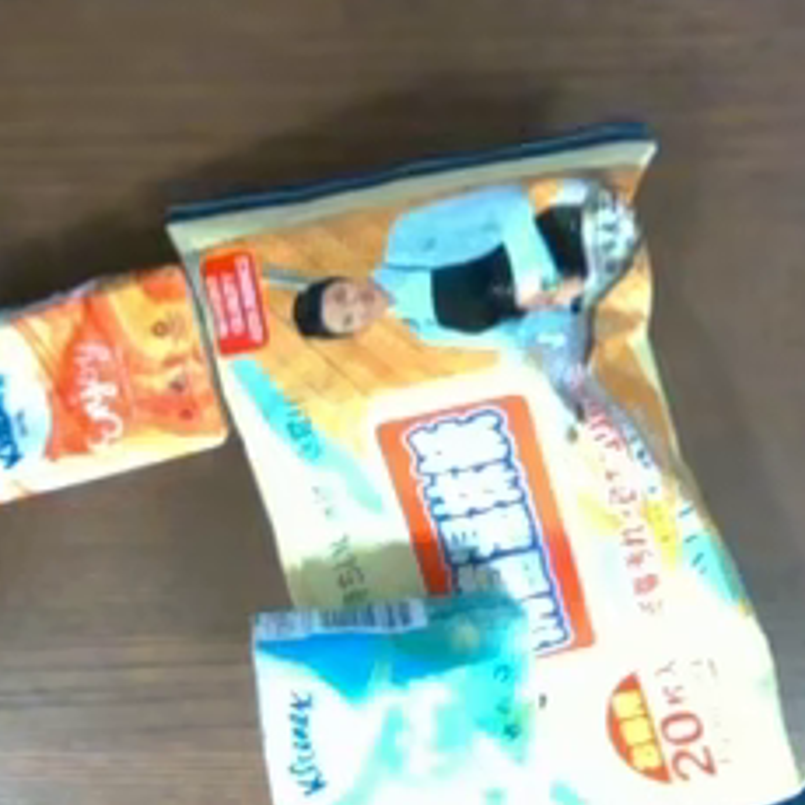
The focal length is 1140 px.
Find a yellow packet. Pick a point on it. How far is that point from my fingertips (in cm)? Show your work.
Where the fingertips would meet: at (287, 716), depth ≈ 9.5 cm
Yellow packet: at (425, 292), depth ≈ 30.4 cm
Ahead = object depth − fingertip depth = 30.4 − 9.5 = 20.9 cm
Right of the fingertips ≈ 3.5 cm
Down from the fingertips ≈ -4.0 cm
Total distance = √(ahead² + right² + down²) = √(20.9² + 3.5² + (-4.0)²) = 21.6 cm
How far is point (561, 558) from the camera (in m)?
0.321
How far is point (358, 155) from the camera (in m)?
0.343
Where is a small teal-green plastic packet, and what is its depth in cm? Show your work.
Location: (393, 680)
Edge pixels: (263, 725), (531, 699)
Span in pixels = √((531 − 263)² + (725 − 699)²) = 269 px
Actual span ≈ 7.1 cm
Depth = focal length × actual span / span in pixels = 1140 × 7.1 / 269 = 30.1 cm
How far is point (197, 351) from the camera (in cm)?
32.3
